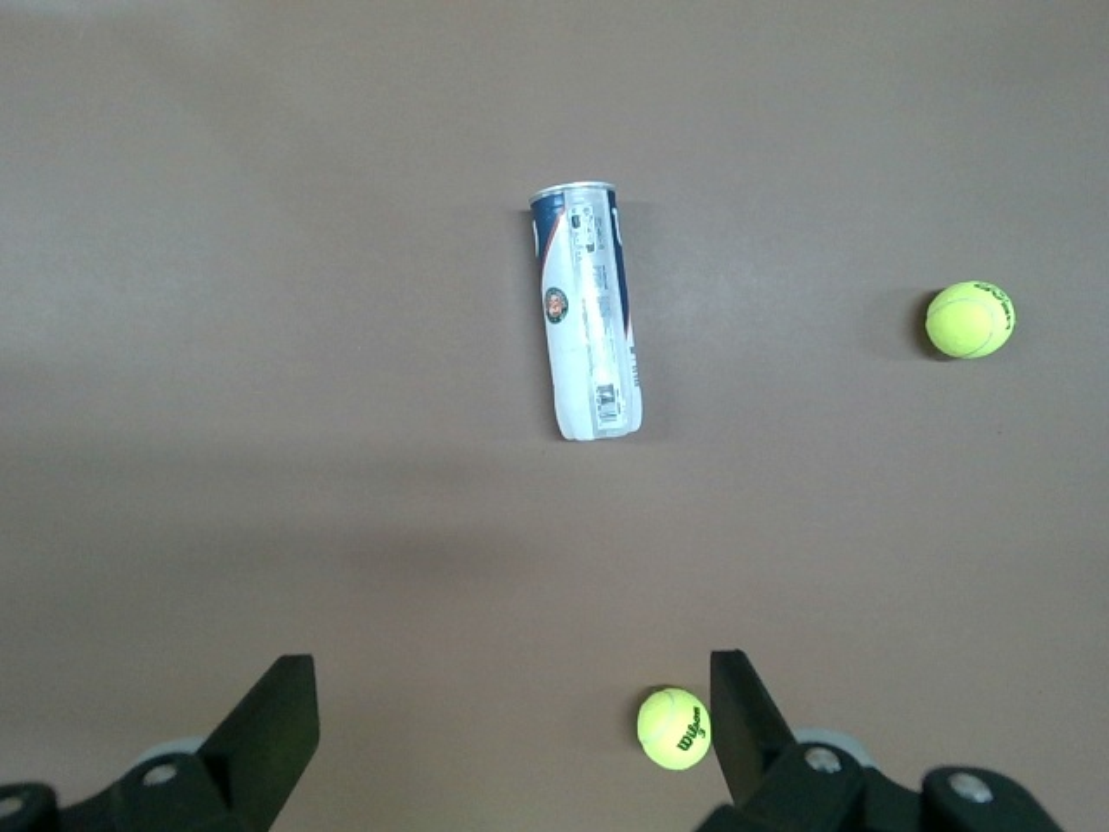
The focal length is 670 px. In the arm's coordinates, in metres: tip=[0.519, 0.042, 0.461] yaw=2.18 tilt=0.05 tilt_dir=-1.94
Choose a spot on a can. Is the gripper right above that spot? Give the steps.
Can: at (576, 217)
Where the gripper would land: (555, 444)
Offset right in the image ≈ 0.020 m
Offset up in the image ≈ 0.192 m
Image right, in the arm's axes = (cos(yaw), sin(yaw)) = (cos(2.18), sin(2.18)) = (-0.572, 0.820)
Image up, in the arm's axes = (-sin(yaw), cos(yaw)) = (-0.820, -0.572)
Move = offset right * image right + offset up * image up = 0.020 * (-0.572, 0.820) + 0.192 * (-0.820, -0.572) = (-0.169, -0.093) m
New position = tip + move = (0.519, 0.042) + (-0.169, -0.093) = (0.350, -0.051) m
Length of the move = sqrt((-0.169)^2 + (-0.093)^2) = 0.193 m
Lined up (within 0.02 m)? 0.193 >= 0.02, so no
